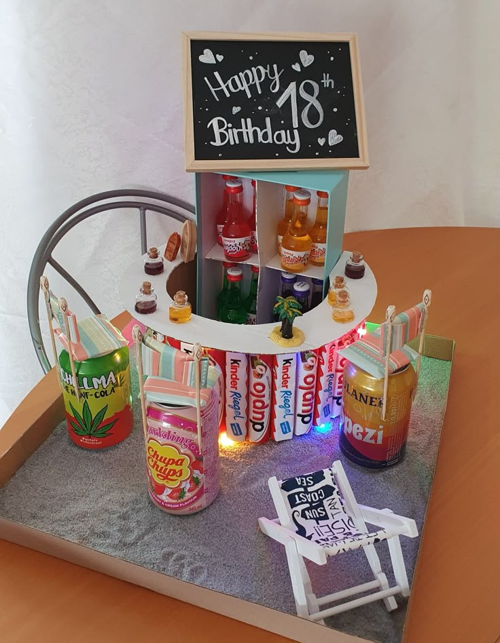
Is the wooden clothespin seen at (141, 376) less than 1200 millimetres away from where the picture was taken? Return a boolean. true
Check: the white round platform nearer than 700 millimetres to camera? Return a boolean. false
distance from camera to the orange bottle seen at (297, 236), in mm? 1069 millimetres
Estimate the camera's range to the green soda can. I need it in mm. 994 millimetres
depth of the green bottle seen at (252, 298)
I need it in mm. 1155 millimetres
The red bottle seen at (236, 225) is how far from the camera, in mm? 1089 millimetres
